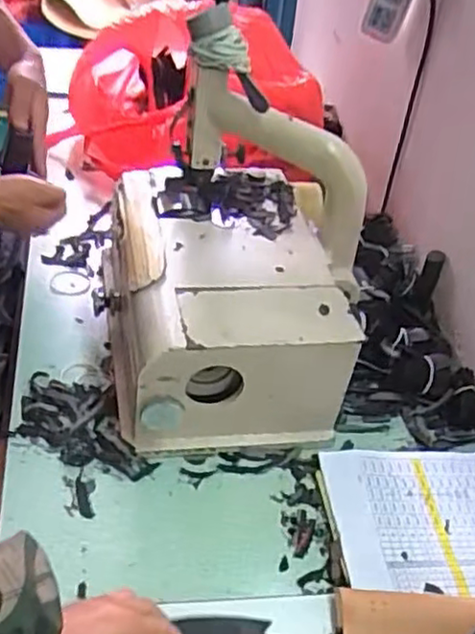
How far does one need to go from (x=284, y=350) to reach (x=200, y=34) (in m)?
0.322

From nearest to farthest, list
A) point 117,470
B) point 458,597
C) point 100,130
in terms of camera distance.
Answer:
point 458,597 < point 117,470 < point 100,130

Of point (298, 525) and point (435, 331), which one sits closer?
point (298, 525)

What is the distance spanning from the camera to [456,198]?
1005 millimetres

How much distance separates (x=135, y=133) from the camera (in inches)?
40.72

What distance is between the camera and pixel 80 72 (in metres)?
1.102

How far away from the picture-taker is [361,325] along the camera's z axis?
0.694 metres

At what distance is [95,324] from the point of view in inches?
32.30

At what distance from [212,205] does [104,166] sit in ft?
1.099

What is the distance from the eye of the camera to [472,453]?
0.756 metres

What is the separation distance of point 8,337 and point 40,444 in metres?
0.207

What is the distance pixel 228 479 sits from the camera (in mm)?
686

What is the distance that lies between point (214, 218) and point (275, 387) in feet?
0.722

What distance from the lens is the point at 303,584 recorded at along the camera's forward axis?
1.967 feet

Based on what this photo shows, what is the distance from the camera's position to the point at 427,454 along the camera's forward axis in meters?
0.741

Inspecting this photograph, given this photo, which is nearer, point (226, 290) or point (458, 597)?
point (458, 597)

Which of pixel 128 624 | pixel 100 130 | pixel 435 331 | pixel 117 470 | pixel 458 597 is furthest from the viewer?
pixel 100 130

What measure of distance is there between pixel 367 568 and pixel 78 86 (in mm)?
874

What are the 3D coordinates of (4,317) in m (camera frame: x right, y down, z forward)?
(-0.300, 0.003, 0.859)

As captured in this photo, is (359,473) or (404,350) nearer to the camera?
(359,473)

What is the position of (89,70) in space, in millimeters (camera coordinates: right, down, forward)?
(-229, -370, 1093)

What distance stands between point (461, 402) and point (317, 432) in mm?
190

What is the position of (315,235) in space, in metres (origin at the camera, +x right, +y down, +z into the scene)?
(0.088, -0.089, 0.801)
